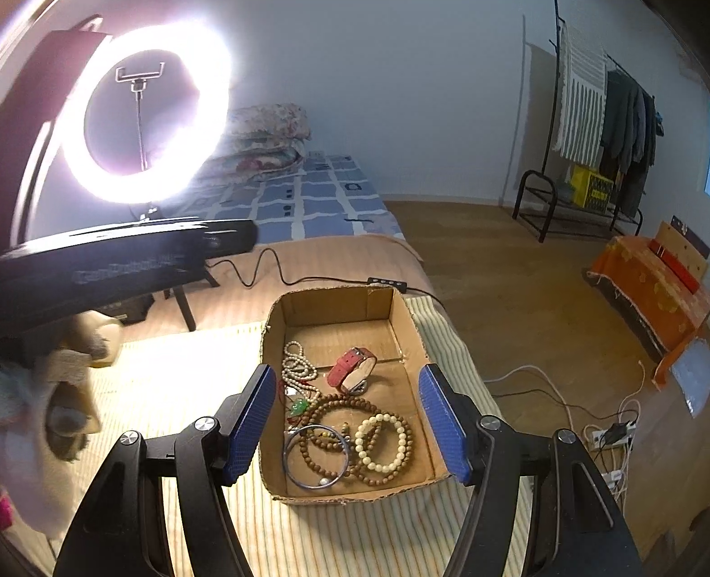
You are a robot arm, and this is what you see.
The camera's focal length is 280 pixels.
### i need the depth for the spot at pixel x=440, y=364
Close to 35.1 cm.

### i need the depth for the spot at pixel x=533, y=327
Close to 85.9 cm.

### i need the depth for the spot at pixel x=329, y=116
Close to 134.7 cm.

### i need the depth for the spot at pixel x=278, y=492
Close to 19.6 cm.

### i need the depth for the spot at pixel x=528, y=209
Close to 178.6 cm.

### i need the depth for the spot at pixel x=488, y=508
Close to 4.4 cm.

